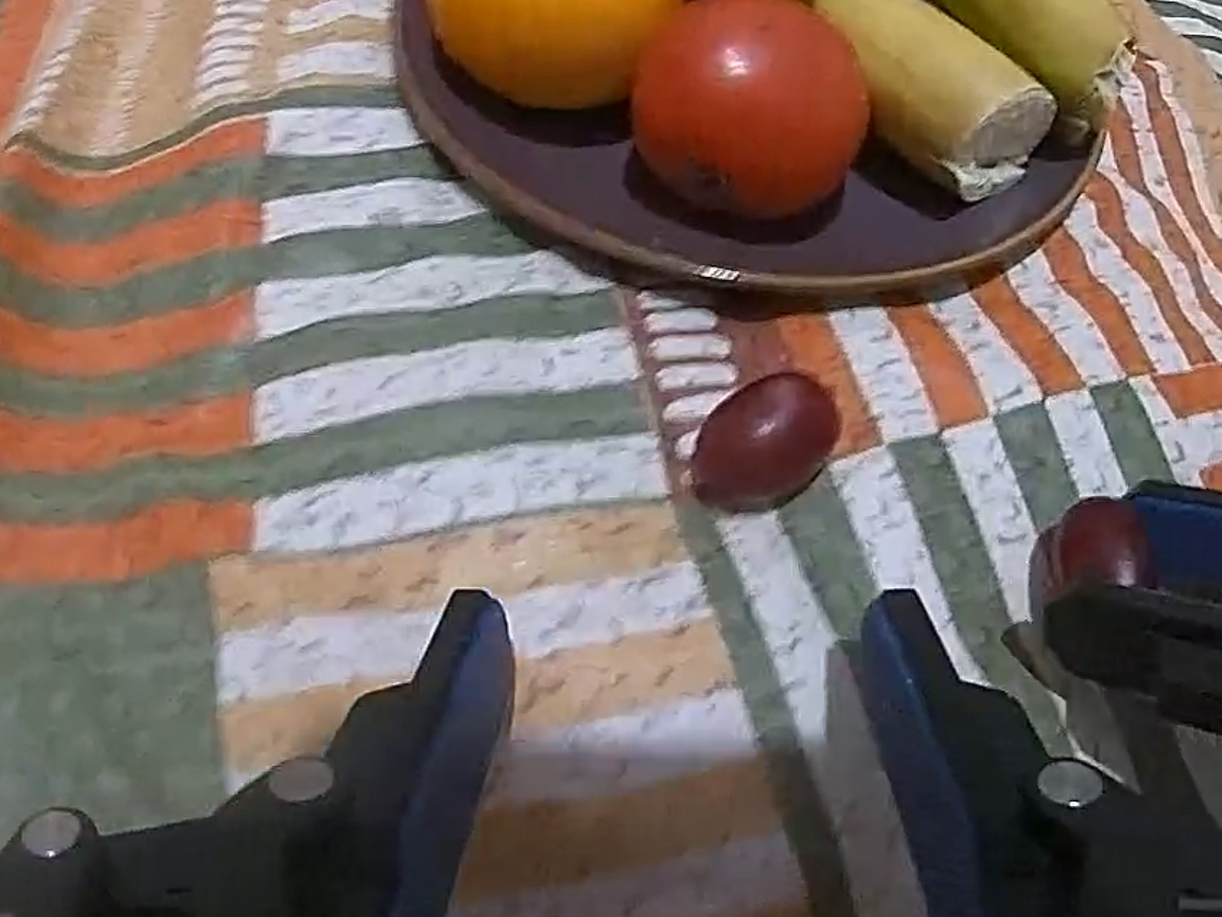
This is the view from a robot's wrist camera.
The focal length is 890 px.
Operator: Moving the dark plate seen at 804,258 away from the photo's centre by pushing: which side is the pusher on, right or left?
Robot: left
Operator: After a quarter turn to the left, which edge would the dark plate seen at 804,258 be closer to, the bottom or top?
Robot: top
